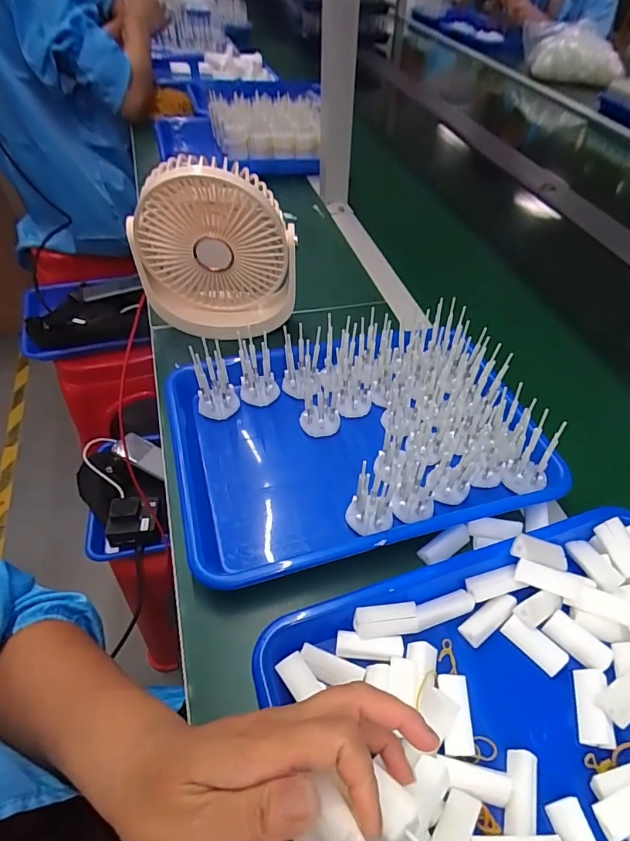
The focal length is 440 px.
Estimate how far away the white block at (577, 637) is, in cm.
32.1
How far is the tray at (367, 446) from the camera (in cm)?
39.9
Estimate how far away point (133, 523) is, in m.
0.687
